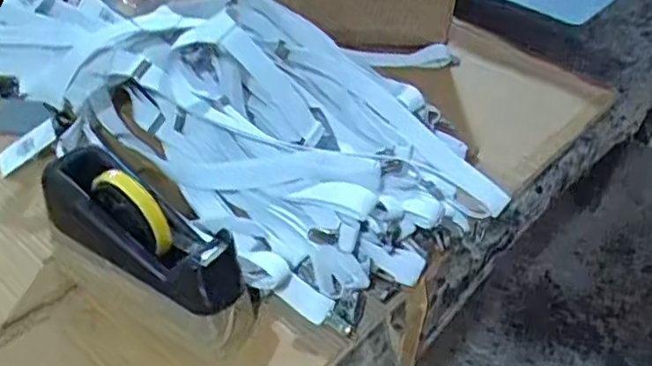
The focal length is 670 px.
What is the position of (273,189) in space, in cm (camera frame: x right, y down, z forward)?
(-5.1, 0.6, 65.6)

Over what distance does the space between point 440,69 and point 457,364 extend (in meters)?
0.787

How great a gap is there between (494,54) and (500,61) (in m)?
0.013

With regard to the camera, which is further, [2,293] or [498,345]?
[498,345]

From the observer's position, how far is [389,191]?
64.9 cm

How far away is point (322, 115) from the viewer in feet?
2.496

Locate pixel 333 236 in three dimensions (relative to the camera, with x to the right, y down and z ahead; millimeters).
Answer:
(7, 47, 589)

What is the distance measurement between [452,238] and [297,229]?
0.521ft

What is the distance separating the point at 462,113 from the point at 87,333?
0.578 m

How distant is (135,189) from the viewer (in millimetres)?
544

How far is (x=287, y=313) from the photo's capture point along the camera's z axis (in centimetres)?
59.7

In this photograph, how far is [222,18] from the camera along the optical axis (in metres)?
0.671

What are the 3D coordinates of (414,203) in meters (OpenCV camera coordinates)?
(0.086, 0.020, 0.650)

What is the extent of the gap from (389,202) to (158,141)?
0.278 m

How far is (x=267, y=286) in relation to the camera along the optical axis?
0.580 m

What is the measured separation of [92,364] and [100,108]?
1.075 feet

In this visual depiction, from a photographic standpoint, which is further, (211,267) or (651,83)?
(651,83)

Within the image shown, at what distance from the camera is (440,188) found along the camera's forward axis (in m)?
0.673

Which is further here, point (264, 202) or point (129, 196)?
point (264, 202)

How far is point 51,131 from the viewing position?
28.21 inches

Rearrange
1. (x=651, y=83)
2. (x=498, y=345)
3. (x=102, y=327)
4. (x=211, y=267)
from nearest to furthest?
(x=211, y=267)
(x=102, y=327)
(x=651, y=83)
(x=498, y=345)

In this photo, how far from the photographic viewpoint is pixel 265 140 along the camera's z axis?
0.687m

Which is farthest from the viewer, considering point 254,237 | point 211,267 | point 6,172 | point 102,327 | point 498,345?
point 498,345
